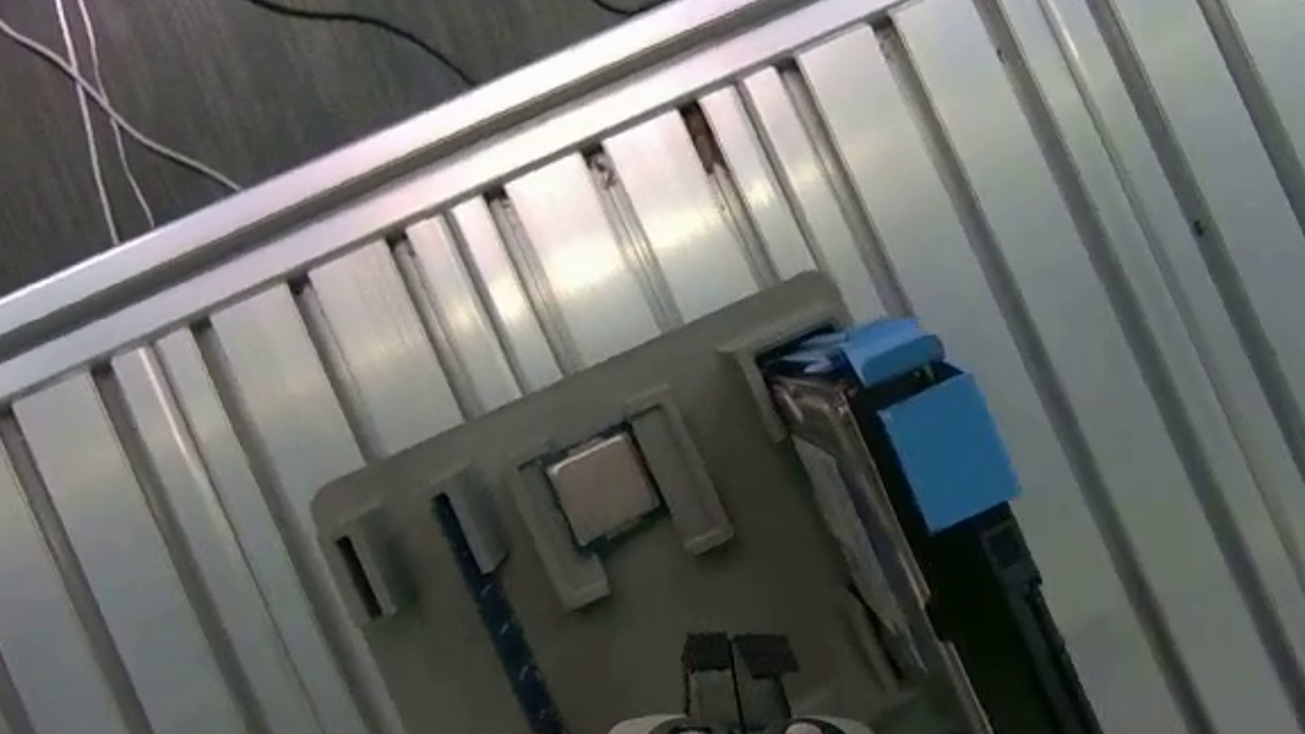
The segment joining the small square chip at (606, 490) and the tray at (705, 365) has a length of 5.7 centimetres.
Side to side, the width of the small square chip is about 3.2 centimetres.
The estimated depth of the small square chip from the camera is 31.7 centimetres.
